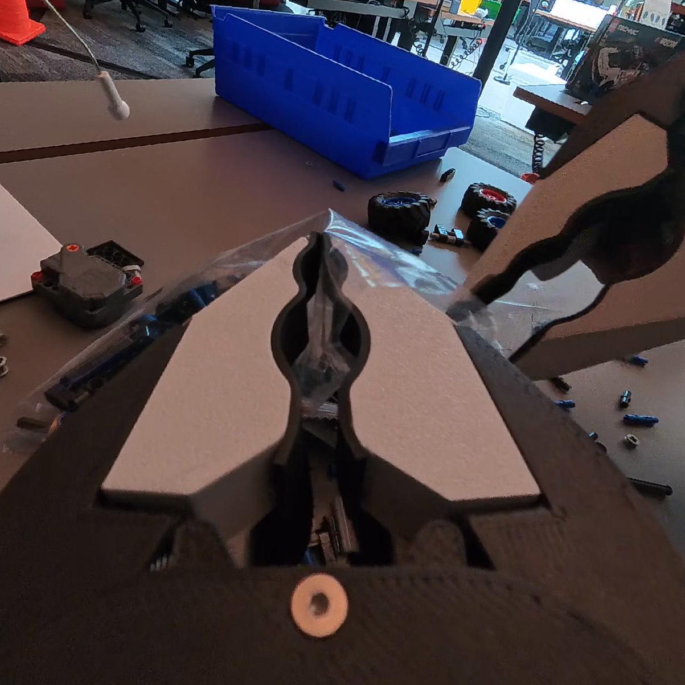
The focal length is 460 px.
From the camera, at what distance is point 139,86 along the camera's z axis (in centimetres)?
52.3

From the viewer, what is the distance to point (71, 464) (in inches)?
2.72

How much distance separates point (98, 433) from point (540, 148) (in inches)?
88.39

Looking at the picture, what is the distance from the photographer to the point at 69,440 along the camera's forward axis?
0.072 m

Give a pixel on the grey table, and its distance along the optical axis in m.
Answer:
(190, 189), 0.383 m

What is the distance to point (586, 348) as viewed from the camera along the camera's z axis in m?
0.155

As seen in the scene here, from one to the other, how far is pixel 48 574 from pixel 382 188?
480 mm

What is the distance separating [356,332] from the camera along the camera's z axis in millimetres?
99

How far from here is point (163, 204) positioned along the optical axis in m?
0.357

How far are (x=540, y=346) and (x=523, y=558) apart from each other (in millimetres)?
109

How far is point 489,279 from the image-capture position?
168mm

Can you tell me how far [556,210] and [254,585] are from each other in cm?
15.9

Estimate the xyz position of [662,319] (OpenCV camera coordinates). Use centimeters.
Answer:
(9.8, -0.9, 14.5)

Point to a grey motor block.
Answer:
[83, 278]

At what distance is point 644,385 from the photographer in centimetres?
35.5

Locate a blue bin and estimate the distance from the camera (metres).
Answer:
(344, 101), 0.453 metres

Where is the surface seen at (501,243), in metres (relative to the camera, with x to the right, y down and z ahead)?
(0.059, -0.039, 0.169)
